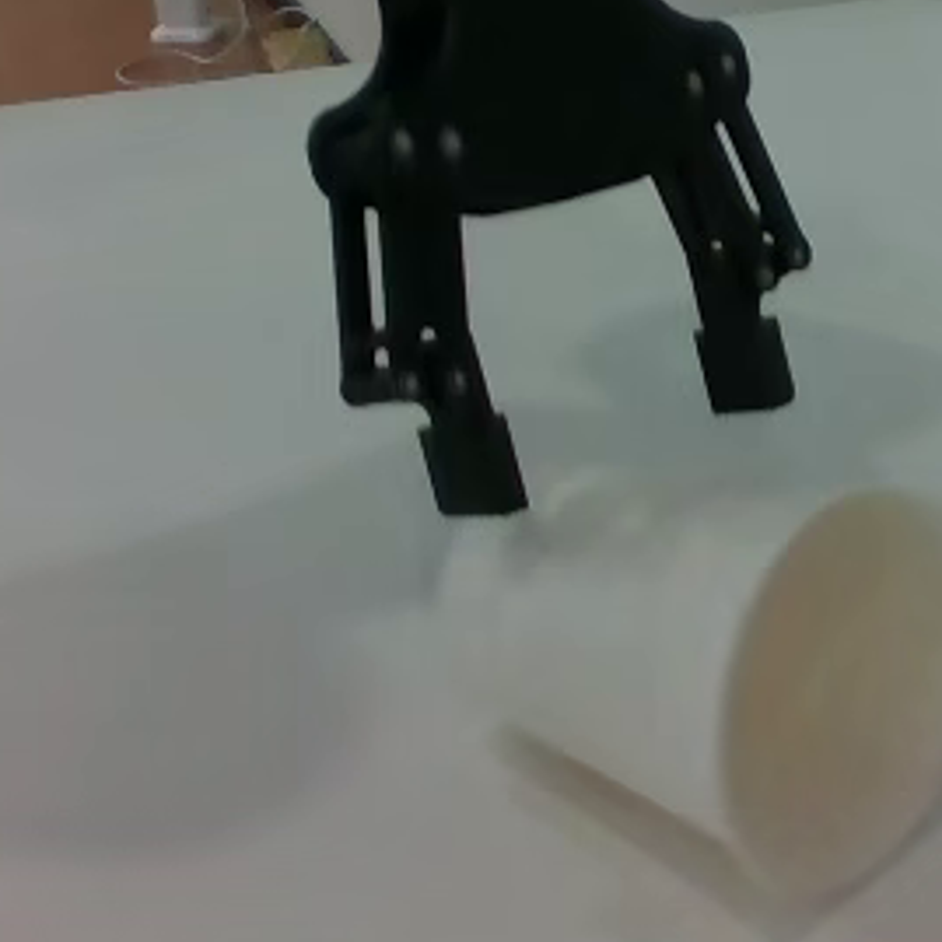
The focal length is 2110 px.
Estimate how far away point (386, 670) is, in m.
0.427
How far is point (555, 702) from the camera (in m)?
0.377
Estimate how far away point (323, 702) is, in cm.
41.7
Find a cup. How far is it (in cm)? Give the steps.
Position in the image: (751, 656)
Edges: (696, 826), (713, 491)
Size in the image = √((713 − 696)² + (826 − 491)²) = 335 px
Real size ≈ 5.6 cm
Distance = focal length × real size ÷ size in the image = 2110 × 5.6 ÷ 335 = 35.3 cm
